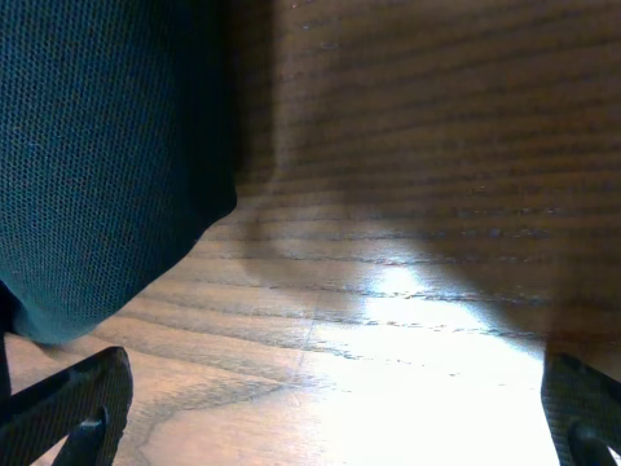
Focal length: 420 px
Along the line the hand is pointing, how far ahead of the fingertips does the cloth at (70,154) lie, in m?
Roughly 0.007 metres ahead of the tips.
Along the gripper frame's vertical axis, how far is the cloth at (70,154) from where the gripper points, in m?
You'd move 0.051 metres up.
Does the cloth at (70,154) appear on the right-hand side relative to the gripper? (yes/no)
no
